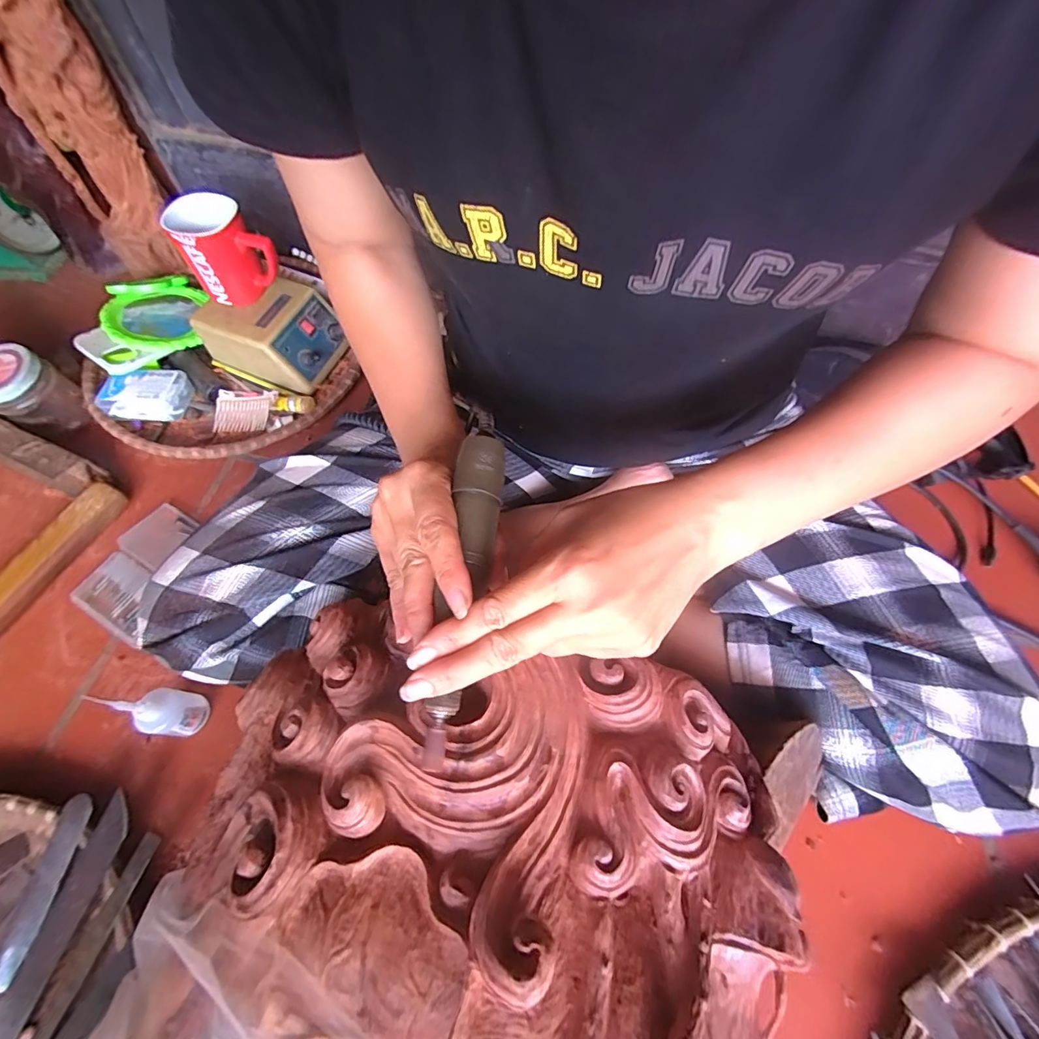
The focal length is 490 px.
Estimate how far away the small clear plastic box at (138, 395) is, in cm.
57.5
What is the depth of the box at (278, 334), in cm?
61.3
